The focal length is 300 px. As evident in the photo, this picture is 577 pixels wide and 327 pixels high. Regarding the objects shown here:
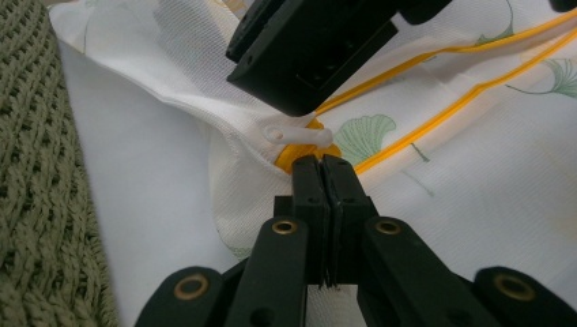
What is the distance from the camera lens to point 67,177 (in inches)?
5.89

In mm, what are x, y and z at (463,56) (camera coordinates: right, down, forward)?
(118, -72, 198)

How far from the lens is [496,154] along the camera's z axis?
0.152 m

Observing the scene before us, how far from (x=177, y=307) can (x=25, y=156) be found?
128 millimetres

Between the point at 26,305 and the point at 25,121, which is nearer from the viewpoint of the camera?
the point at 26,305

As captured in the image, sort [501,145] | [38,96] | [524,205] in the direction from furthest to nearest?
[38,96] → [501,145] → [524,205]

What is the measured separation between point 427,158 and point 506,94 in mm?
71

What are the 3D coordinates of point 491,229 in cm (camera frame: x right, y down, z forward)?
(8.9, 2.9, 12.9)

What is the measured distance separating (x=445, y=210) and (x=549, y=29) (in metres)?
0.170

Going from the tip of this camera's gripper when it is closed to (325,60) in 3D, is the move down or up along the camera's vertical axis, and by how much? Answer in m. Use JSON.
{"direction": "up", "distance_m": 0.033}

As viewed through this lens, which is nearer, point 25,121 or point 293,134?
point 293,134

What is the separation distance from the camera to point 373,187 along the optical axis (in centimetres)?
14.9

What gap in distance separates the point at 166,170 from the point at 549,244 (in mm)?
188

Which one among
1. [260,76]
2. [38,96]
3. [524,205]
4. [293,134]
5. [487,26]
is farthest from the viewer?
[487,26]

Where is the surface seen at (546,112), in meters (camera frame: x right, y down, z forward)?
(0.143, -0.028, 0.163)

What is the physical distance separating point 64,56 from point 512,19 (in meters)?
0.367

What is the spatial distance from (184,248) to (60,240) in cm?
4.9

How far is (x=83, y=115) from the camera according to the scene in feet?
0.690

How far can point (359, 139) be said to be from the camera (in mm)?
167

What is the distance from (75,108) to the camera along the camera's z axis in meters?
0.217

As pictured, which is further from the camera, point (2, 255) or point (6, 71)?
point (6, 71)

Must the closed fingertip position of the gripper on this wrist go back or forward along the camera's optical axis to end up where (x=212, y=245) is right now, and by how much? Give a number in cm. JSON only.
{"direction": "forward", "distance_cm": 2.7}

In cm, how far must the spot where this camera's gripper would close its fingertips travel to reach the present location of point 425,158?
7.5

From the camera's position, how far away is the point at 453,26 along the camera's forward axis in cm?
20.6

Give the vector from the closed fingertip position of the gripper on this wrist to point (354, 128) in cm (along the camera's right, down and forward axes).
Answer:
(2.9, -2.8, 5.9)

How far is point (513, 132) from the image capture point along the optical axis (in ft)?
0.518

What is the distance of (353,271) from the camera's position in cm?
7.0
